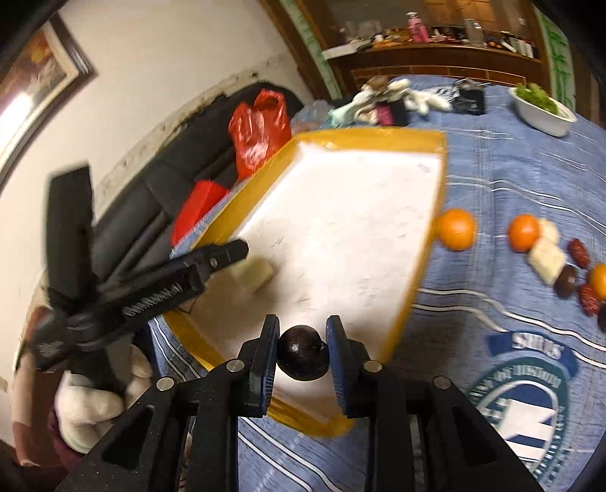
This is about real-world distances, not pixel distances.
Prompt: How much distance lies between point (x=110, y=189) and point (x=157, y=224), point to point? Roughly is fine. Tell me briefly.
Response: 43cm or so.

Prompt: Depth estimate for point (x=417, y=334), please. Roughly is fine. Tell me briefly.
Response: Point (x=417, y=334) sits about 14cm away.

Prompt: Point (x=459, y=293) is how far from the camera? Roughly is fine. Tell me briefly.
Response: Around 14cm.

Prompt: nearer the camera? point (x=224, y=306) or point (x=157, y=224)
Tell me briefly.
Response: Should be point (x=224, y=306).

